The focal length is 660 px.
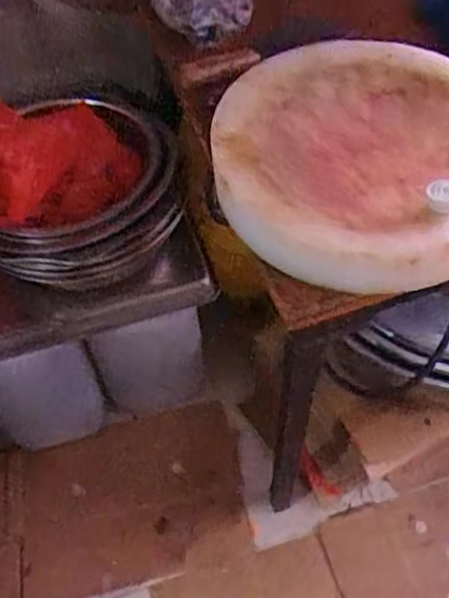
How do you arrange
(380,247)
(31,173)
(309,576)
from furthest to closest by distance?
1. (309,576)
2. (31,173)
3. (380,247)

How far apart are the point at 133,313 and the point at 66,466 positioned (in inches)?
17.45

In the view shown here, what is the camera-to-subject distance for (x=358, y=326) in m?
1.278

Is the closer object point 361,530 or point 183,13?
point 183,13

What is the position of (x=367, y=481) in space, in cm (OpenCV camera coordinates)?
(30.0, 38.1, 135.8)

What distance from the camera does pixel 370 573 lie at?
4.345 ft

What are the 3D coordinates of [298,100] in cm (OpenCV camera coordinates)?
(10.8, -29.1, 96.1)

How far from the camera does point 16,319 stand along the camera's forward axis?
1.181 metres

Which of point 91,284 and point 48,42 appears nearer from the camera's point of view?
point 91,284

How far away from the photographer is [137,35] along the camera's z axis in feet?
3.822

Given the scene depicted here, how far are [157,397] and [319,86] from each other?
2.596 ft

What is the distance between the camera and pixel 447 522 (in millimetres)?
1347

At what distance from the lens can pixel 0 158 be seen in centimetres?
108.3

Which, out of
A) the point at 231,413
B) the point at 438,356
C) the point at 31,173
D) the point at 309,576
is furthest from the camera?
the point at 231,413

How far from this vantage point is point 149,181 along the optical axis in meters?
1.218

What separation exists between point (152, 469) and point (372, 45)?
0.966m

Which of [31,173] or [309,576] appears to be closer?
[31,173]

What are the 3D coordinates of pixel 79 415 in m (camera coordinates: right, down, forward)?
(-0.317, 0.256, 1.462)

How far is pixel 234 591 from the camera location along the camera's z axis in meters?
1.307

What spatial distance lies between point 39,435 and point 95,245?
1.805 ft

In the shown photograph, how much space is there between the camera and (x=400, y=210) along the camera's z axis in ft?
2.628

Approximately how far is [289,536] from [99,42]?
1055mm

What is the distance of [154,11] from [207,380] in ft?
2.491
